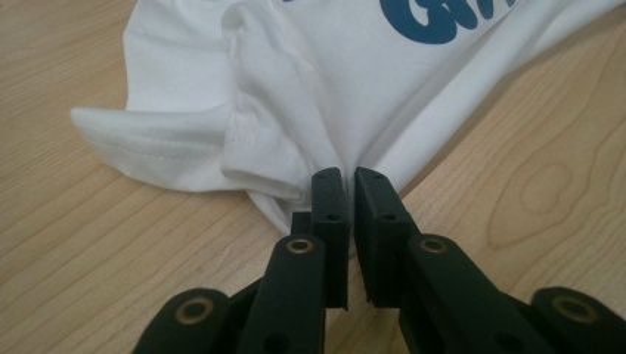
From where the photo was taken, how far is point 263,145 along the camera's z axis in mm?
109

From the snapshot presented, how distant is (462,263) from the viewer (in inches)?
2.52

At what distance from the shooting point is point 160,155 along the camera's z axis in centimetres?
10.9

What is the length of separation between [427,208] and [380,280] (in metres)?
0.05

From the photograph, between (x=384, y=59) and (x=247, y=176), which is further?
(x=384, y=59)

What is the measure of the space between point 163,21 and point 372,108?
4.89 inches

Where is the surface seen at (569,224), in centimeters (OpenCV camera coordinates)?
(8.8, 1.7, 11.0)

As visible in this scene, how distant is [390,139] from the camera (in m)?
0.11

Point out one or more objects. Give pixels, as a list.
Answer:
- white T-shirt [296, 89]

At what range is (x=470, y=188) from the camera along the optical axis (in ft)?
0.39

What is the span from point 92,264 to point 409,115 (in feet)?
0.43

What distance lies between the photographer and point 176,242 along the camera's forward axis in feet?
0.39

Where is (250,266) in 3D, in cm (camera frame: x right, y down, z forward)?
(-2.2, 3.1, 11.3)

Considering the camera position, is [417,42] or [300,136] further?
[417,42]

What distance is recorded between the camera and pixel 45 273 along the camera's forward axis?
4.63 inches

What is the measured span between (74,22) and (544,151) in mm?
245

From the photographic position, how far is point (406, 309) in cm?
7.3

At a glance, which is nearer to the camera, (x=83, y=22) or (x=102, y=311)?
(x=102, y=311)
